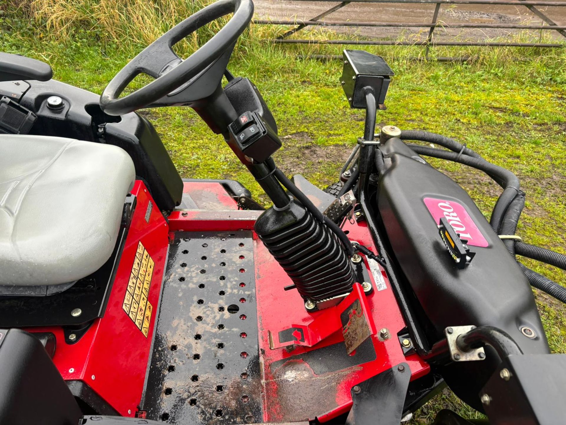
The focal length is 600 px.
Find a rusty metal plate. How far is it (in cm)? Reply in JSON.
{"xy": [354, 326], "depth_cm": 141.9}
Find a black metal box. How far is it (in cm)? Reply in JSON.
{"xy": [364, 77], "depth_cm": 167.3}
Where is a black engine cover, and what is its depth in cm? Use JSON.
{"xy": [441, 272], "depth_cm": 132.7}
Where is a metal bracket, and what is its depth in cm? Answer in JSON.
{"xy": [330, 324], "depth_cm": 151.7}
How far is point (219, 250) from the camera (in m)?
1.80
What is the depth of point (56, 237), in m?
1.26
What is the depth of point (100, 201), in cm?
134.7
